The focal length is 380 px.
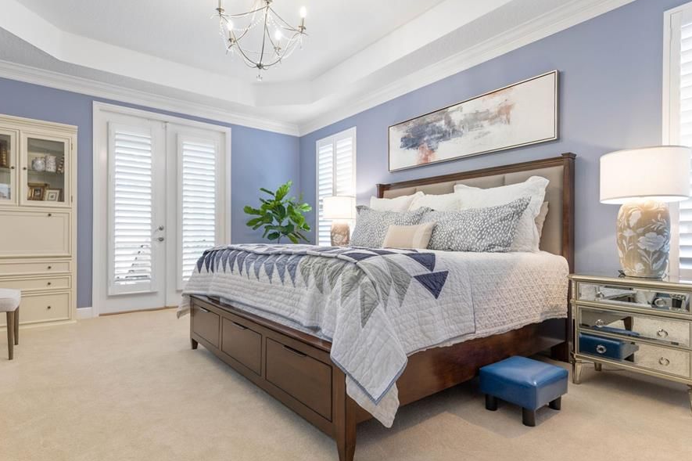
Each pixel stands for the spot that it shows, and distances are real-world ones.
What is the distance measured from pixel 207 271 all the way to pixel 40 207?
2191 mm

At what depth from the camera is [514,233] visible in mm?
2529

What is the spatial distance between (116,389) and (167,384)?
0.27 metres

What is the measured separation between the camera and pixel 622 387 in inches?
90.8

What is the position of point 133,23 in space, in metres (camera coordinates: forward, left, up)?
(3.45, 2.00, 1.93)

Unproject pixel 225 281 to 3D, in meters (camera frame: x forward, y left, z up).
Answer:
(2.54, 0.83, -0.35)

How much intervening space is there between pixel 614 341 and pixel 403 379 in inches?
55.2

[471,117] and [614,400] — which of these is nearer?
[614,400]

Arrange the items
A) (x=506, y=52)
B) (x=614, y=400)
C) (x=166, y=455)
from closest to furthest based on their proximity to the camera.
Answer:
(x=166, y=455) < (x=614, y=400) < (x=506, y=52)

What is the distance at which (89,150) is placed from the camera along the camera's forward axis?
4095 mm

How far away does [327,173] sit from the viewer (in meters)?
5.34

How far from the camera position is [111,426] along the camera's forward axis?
1.72 metres

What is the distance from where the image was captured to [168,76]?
426 cm

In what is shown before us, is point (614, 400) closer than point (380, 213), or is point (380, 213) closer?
point (614, 400)

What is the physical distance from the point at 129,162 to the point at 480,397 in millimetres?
4353

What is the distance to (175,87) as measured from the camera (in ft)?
14.1

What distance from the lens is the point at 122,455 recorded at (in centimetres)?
150

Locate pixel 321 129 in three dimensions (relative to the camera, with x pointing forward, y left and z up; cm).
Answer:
(548, 36, 147)

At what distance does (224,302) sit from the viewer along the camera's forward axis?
2.56 metres

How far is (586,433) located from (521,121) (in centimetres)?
231

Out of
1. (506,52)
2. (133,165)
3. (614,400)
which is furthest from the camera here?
(133,165)

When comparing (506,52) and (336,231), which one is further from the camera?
(336,231)

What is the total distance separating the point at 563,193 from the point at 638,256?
734 millimetres
